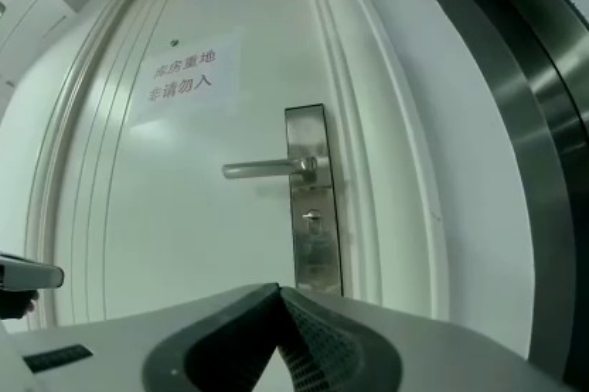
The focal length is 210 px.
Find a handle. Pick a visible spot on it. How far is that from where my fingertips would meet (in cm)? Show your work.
Where the fingertips would meet: at (271, 281), depth ≈ 10.7 cm
Handle: at (278, 167), depth ≈ 29.3 cm
Forward = object depth - fingertip depth = 29.3 - 10.7 = 18.6 cm
Right of the fingertips ≈ -0.2 cm
Down from the fingertips ≈ -7.2 cm
Straight-line distance = √(forward² + right² + down²) = √(18.6² + (-0.2)² + (-7.2)²) = 19.9 cm
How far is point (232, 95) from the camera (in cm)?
42.7
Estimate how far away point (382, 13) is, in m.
0.383
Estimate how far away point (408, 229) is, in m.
0.259
